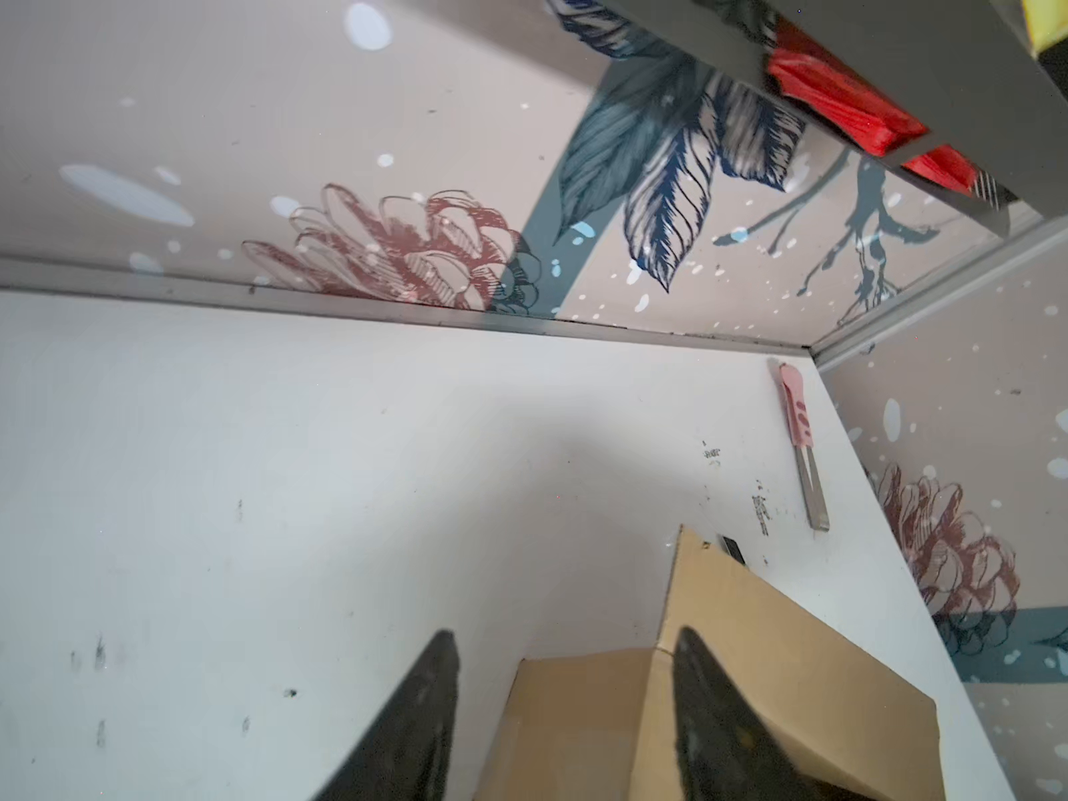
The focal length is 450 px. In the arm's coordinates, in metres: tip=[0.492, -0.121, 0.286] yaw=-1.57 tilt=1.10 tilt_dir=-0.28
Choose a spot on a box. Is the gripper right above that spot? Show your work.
Box: pixel (779, 657)
Where the gripper would land: (359, 683)
Error right in the image ≈ 0.203 m
Error up in the image ≈ 0.009 m
Image right, in the arm's axes = (cos(yaw), sin(yaw)) = (cos(-1.57), sin(-1.57)) = (0.001, -1.000)
Image up, in the arm's axes = (-sin(yaw), cos(yaw)) = (1.000, 0.001)
Move = error right * image right + error up * image up = 0.203 * (0.001, -1.000) + 0.009 * (1.000, 0.001) = (0.009, -0.203) m
New position = tip + move = (0.492, -0.121) + (0.009, -0.203) = (0.501, -0.324) m
Length of the move = sqrt(0.009^2 + (-0.203)^2) = 0.203 m
Lined up (within 0.02 m)? 0.203 >= 0.02, so no
